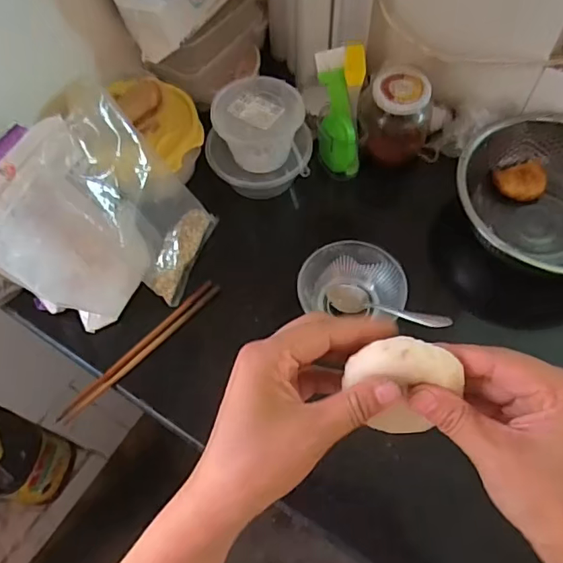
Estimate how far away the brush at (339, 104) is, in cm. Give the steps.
Edge pixels: (333, 49), (340, 177)
Real span parallel to the image plane ≈ 16.8 cm
Span in the image = √((340 − 333)² + (177 − 49)²) = 128 px
Focal length ≈ 520 px
Depth = focal length × real span ÷ span in the image = 520 × 16.8 ÷ 128 = 68.2 cm
